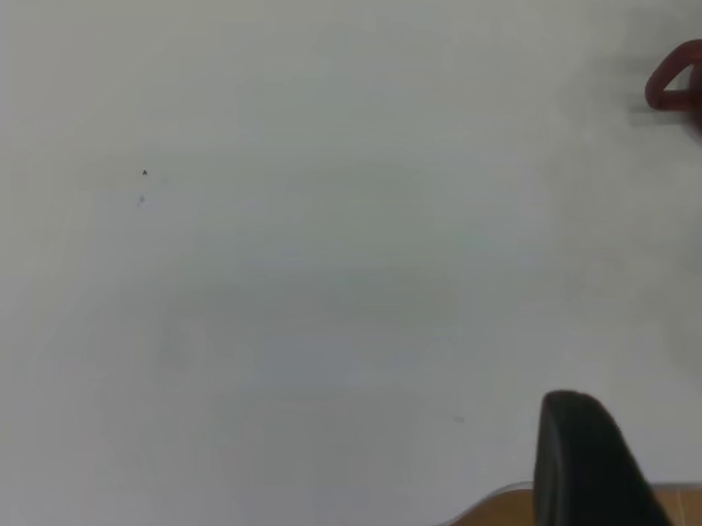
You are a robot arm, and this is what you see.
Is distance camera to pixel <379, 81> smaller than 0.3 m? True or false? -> False
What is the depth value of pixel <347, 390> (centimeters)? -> Measured from the camera, pixel <347, 390> is 49 cm away.
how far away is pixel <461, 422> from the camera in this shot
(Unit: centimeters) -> From where the picture was taken, pixel <461, 422> is about 49 cm away.
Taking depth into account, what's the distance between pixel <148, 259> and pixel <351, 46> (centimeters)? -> A string stretched from pixel <148, 259> to pixel <351, 46> would measure 22 cm.
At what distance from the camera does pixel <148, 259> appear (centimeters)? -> Relative to the camera, pixel <148, 259> sits at a depth of 54 cm.
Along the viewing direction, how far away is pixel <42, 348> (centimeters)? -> From the lens, pixel <42, 348> is about 51 cm away.
